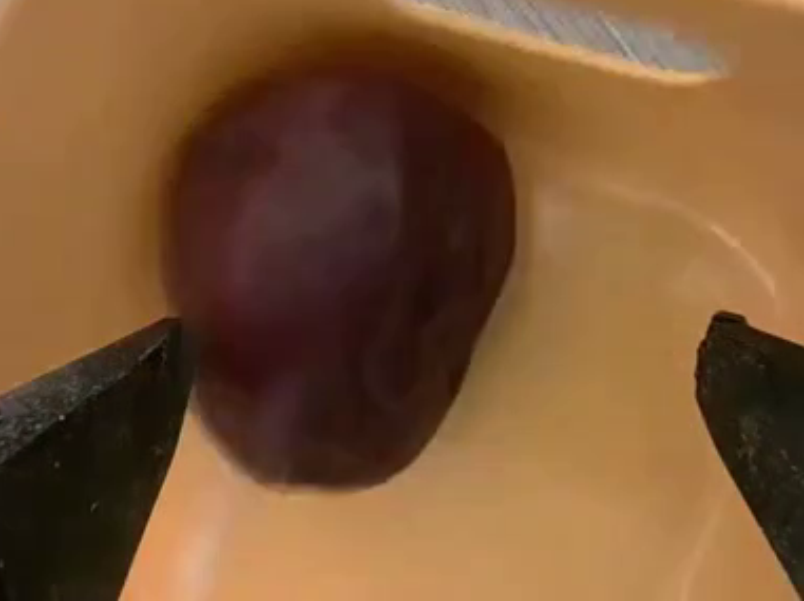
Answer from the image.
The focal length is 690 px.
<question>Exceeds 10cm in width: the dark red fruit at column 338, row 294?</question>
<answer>no</answer>
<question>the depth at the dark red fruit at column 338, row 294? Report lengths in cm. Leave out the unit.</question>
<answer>11.3</answer>
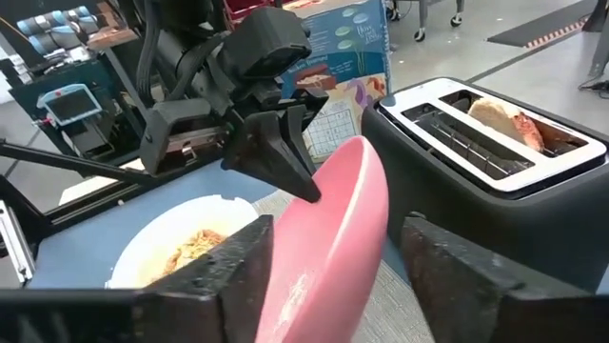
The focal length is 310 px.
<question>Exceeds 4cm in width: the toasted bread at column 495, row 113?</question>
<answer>no</answer>
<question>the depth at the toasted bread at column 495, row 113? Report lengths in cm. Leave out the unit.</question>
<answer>26.7</answer>
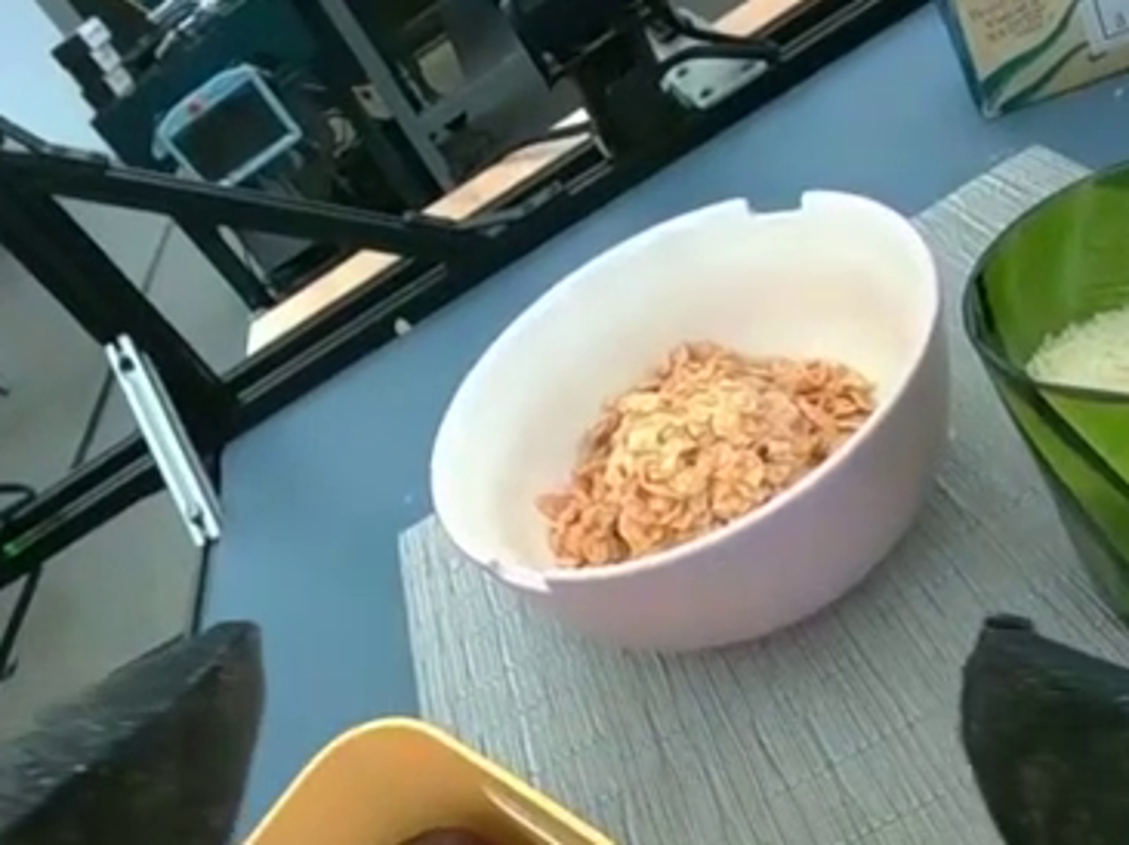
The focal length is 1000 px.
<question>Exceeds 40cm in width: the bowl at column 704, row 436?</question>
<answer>no</answer>
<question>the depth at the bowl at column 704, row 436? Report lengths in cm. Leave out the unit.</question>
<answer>34.2</answer>
